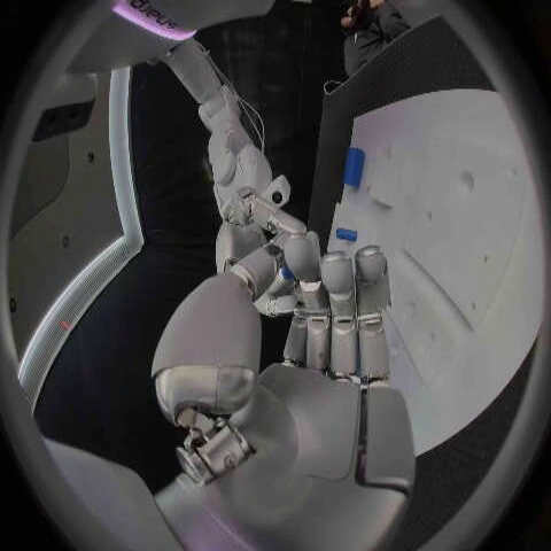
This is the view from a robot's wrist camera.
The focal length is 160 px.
[INFO] closest to lens, the spot at (405, 175) or the spot at (327, 177): The spot at (405, 175).
[INFO] the spot at (387, 220) vs the spot at (410, 315) farther: The spot at (387, 220).
[INFO] the spot at (349, 226) depth from viewpoint: 289 millimeters.
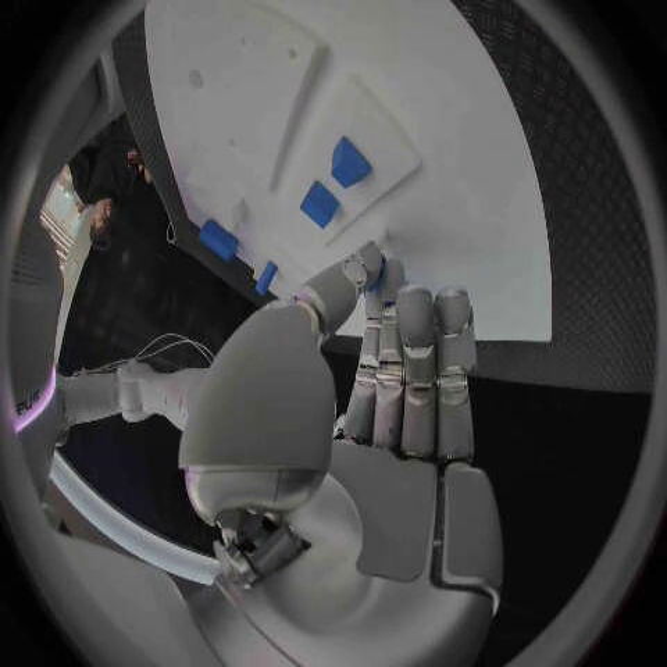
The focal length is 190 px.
[INFO] closest to lens, the spot at (245, 185) or the spot at (284, 170): The spot at (284, 170).
[INFO] the spot at (338, 166) vs the spot at (382, 195) farther: The spot at (382, 195).
[INFO] the spot at (286, 289) depth from viewpoint: 300 millimeters.
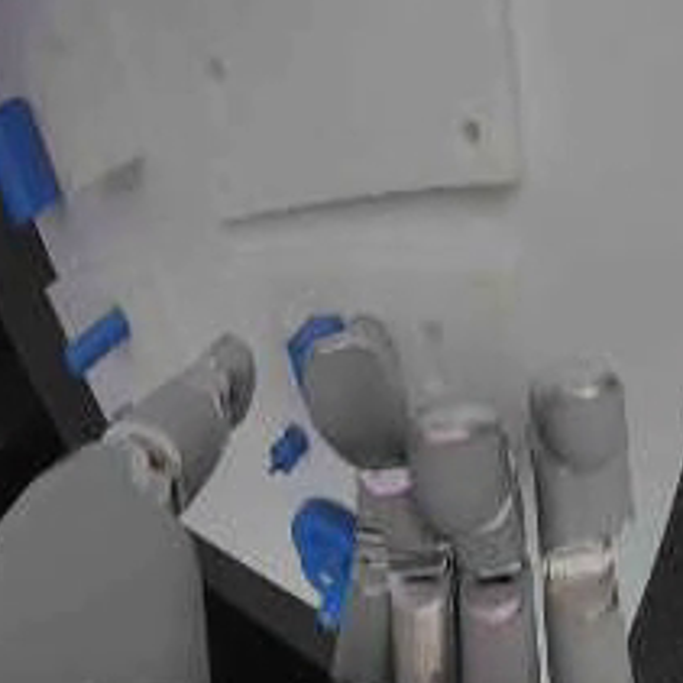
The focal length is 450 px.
[INFO] closest to lens, the spot at (212, 529) or the spot at (500, 131): The spot at (500, 131).
[INFO] the spot at (221, 105) vs the spot at (399, 11) farther: The spot at (221, 105).
[INFO] the spot at (393, 247) depth from viewpoint: 133 millimeters.
